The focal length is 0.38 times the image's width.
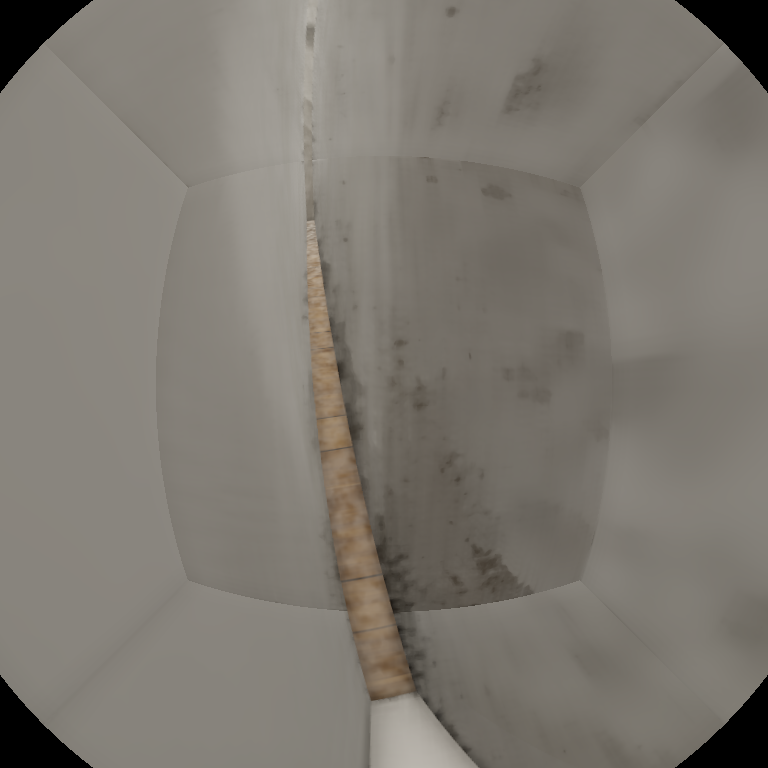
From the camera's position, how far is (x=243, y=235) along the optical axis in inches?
6.68

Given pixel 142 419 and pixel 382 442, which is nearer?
pixel 142 419

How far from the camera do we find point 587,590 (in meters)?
0.05

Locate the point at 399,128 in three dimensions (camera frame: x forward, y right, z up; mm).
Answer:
(119, 9, 144)

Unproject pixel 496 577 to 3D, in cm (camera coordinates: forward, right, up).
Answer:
(9.2, 4.5, -7.7)

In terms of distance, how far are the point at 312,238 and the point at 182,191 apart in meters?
2.94

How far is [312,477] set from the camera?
474mm

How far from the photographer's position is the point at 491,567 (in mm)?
96

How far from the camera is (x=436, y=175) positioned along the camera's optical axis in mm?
96

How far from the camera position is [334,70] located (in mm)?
321

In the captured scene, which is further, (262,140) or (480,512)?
(262,140)

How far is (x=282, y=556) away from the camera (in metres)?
0.16

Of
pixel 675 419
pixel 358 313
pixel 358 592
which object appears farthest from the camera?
pixel 358 592

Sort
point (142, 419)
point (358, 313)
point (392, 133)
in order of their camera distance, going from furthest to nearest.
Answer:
point (358, 313)
point (392, 133)
point (142, 419)

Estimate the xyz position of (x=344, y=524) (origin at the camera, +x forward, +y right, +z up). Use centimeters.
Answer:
(67.9, -10.1, -35.9)

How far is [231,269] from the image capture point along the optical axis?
0.14 metres

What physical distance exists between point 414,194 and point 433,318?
0.07 meters

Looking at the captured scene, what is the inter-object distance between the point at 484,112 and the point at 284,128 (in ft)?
2.04

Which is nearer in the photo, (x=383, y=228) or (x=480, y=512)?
(x=480, y=512)

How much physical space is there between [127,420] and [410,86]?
0.18 m

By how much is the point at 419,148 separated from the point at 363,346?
0.26 m

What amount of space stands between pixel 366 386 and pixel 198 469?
298 mm

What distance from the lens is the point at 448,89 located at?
0.07m
